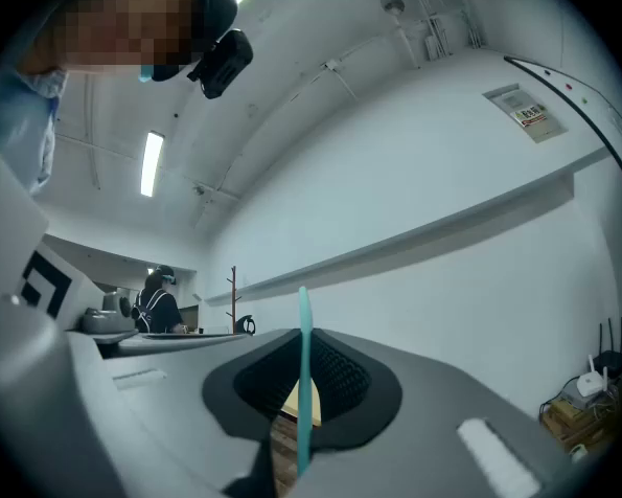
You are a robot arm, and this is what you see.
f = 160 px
[request] Compare pixel x=251, y=183 with pixel x=198, y=241: which one is closer to the camera?
[reply] pixel x=251, y=183
[request] From where this photo was taken, how far away is pixel x=229, y=116?
[reply] 1.49 m
[request] From where the camera is, is pixel x=315, y=107 the more distant one compared to pixel x=425, y=208? Yes or no?
[reply] yes
[request] Looking at this photo, is pixel x=335, y=284 or pixel x=313, y=187 farther from where the picture was taken?
[reply] pixel x=313, y=187
[request] Between pixel x=315, y=107 and pixel x=251, y=183, what's the distance?
[reply] 1.51 m
